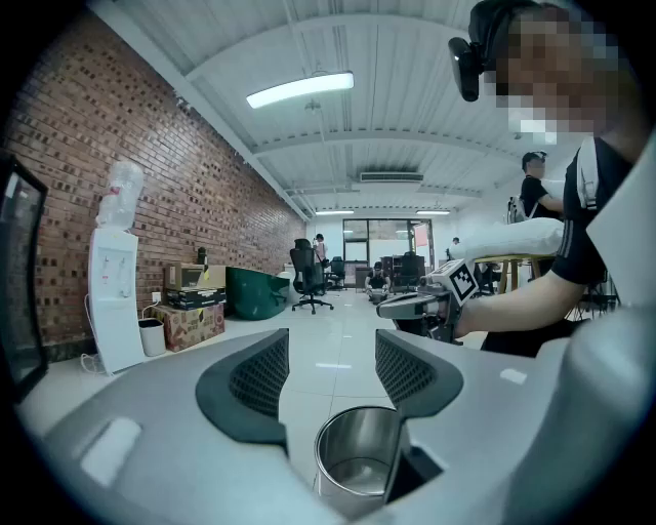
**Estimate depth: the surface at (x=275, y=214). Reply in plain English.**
About 3.33 m from the camera.

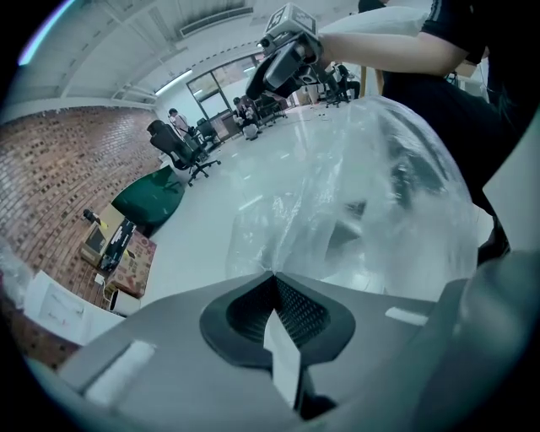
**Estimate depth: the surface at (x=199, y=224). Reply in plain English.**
About 1.04 m from the camera.

